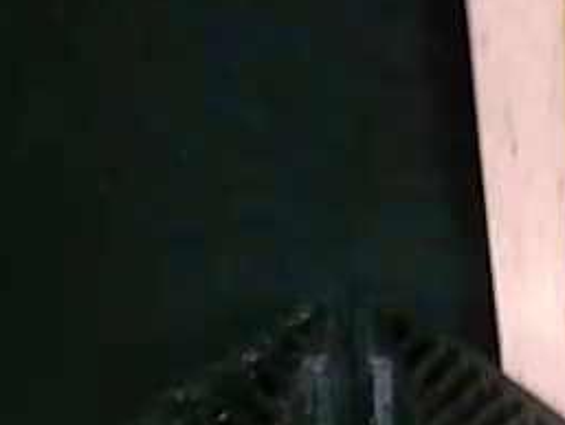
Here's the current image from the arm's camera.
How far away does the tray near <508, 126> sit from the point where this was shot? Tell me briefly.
From the lens, the tray near <508, 126> is about 0.113 m away.
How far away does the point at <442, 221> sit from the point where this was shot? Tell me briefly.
From the lens, the point at <442, 221> is about 0.125 m away.
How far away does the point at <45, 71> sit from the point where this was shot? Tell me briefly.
From the lens, the point at <45, 71> is about 0.122 m away.
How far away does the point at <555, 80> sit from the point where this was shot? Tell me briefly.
From the lens, the point at <555, 80> is about 0.109 m away.
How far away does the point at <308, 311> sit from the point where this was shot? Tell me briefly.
From the lens, the point at <308, 311> is about 0.128 m away.
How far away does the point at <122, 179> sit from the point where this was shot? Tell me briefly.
From the lens, the point at <122, 179> is about 0.127 m away.
